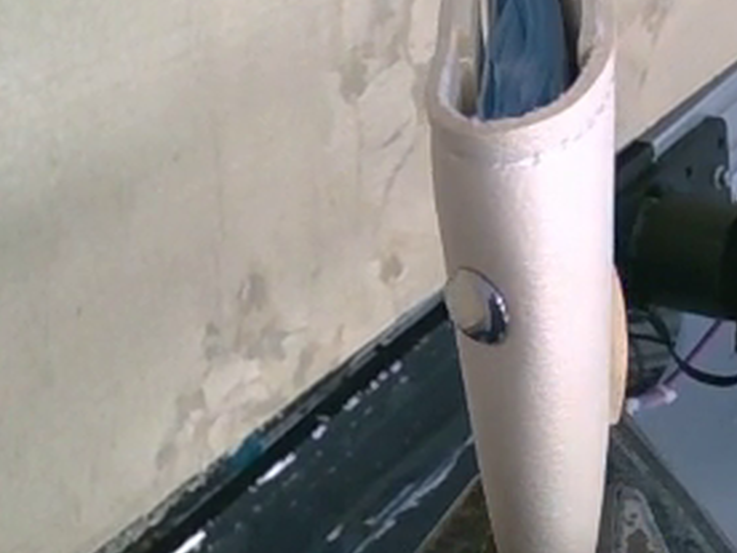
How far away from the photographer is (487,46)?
8.9 centimetres

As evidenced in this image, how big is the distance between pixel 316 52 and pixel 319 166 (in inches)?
1.65

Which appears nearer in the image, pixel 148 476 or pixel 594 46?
pixel 594 46

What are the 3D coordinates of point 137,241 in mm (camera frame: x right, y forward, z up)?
(-70, 387, 11)

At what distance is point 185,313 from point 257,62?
0.289ft

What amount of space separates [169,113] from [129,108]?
15 mm

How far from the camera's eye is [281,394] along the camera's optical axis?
0.449m

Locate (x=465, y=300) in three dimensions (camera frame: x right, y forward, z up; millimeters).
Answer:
(8, 92, -2)

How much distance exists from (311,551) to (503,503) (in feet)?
1.246

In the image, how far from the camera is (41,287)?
1.197 feet

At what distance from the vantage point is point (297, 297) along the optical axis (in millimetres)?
445

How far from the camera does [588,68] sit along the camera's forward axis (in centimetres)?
8.4

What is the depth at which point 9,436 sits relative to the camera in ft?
1.205

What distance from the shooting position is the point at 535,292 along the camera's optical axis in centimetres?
8.9

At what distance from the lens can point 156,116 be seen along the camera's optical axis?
38.1 cm

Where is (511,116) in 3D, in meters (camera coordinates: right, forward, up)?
(0.011, 0.086, 0.012)

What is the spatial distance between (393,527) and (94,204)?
0.207 meters

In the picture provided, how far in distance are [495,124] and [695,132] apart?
591 millimetres

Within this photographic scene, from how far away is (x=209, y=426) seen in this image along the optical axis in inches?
16.73
